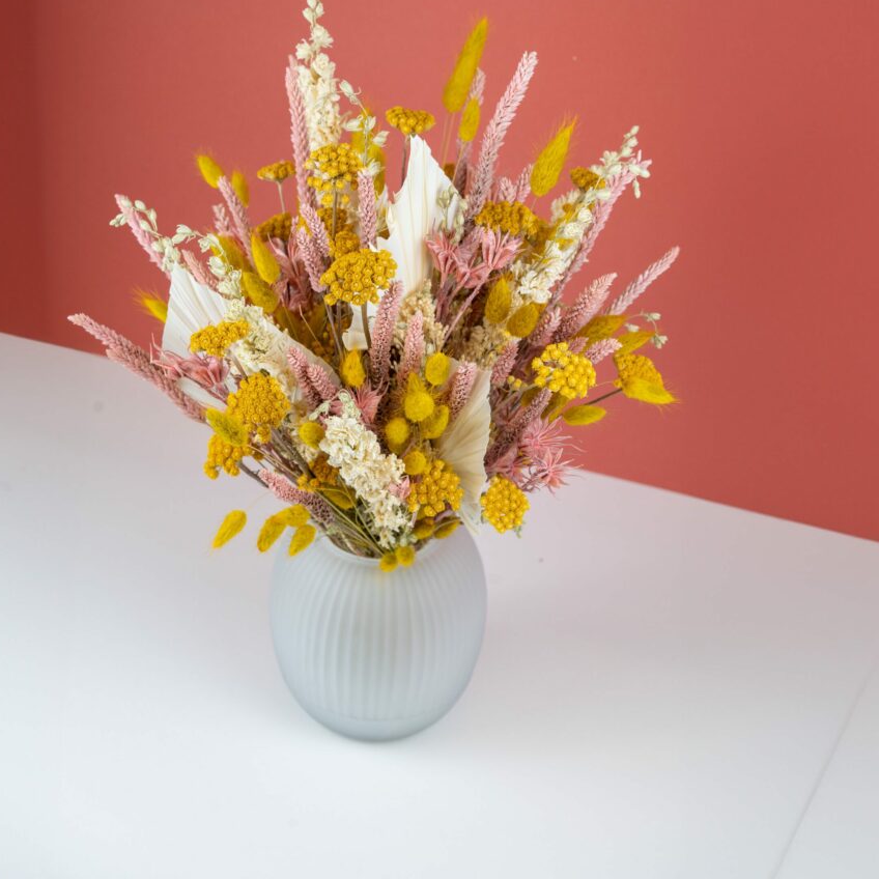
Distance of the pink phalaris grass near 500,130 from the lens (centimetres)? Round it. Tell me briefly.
The pink phalaris grass near 500,130 has a depth from the camera of 119cm.
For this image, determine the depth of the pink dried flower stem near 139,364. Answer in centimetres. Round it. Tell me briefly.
Looking through the camera, the pink dried flower stem near 139,364 is about 124cm away.
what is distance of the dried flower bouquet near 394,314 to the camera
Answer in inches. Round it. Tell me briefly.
The distance between the lens and the dried flower bouquet near 394,314 is 46in.
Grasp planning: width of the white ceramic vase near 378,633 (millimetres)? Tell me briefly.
The white ceramic vase near 378,633 is roughly 142mm across.
